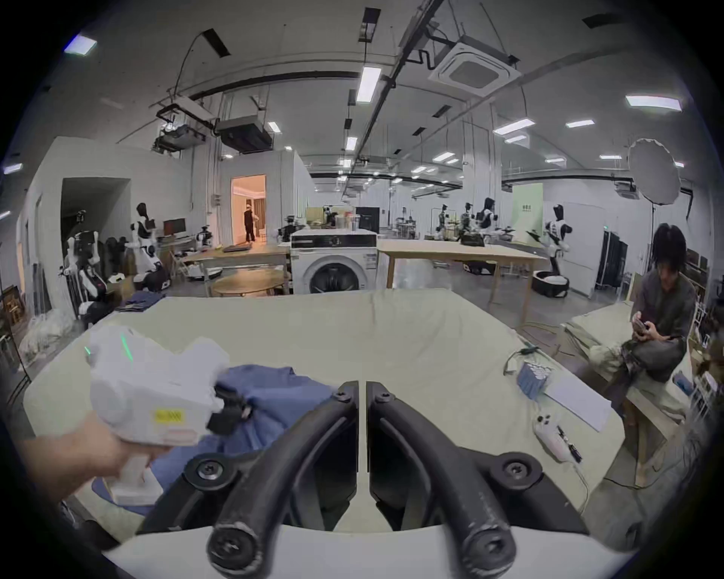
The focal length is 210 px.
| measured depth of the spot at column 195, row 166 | 4.04 m |
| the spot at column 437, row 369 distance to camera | 0.52 m |
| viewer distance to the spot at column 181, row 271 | 3.43 m |
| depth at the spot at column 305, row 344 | 0.63 m |
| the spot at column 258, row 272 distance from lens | 2.04 m |
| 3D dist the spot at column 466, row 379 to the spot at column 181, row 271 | 5.04 m |
